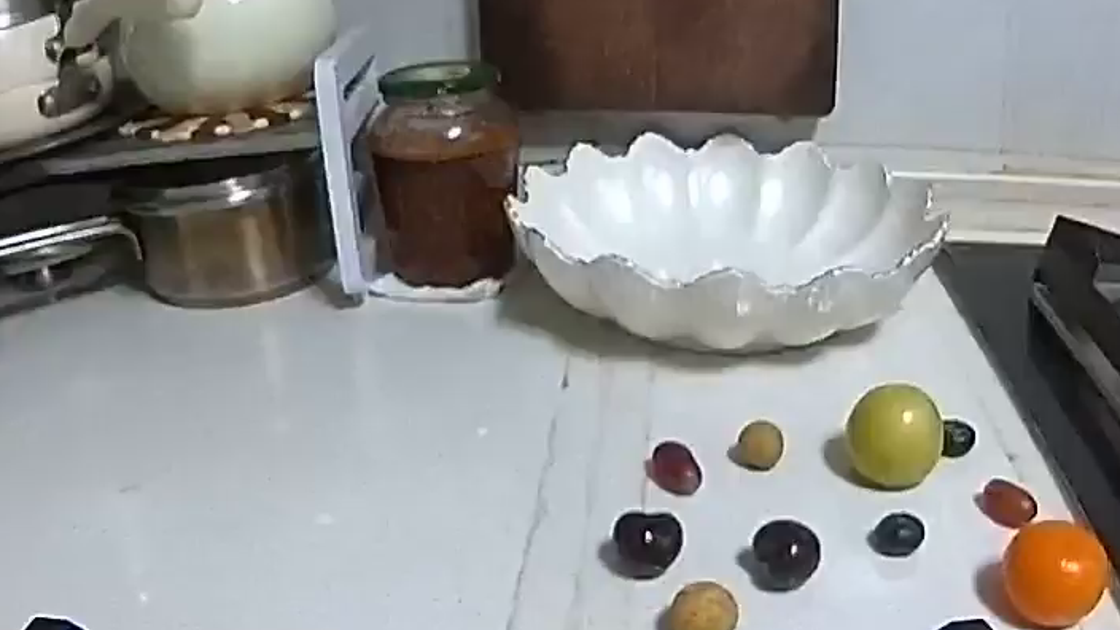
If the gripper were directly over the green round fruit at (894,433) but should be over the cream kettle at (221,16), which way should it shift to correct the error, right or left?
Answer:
left
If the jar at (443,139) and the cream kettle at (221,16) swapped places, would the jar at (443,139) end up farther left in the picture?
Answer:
yes
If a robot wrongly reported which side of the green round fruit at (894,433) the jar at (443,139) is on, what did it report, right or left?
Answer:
right
